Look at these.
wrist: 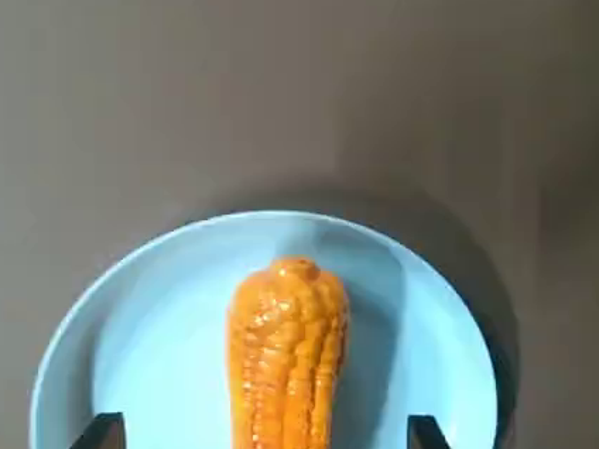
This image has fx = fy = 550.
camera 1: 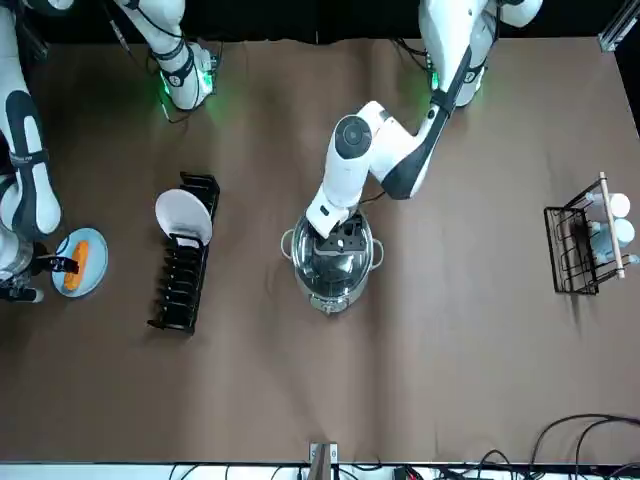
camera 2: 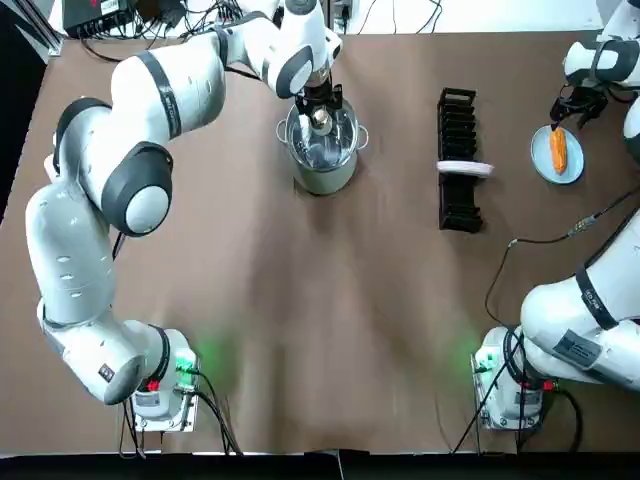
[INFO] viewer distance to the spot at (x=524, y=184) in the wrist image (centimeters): 22.4
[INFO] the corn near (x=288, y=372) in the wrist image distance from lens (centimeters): 18.9
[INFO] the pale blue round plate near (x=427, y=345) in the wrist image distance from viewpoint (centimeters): 22.7
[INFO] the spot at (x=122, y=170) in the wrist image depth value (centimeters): 20.7
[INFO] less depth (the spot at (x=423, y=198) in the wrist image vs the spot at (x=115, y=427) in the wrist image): spot at (x=115, y=427) in the wrist image
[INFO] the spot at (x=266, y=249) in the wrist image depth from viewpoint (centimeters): 21.6
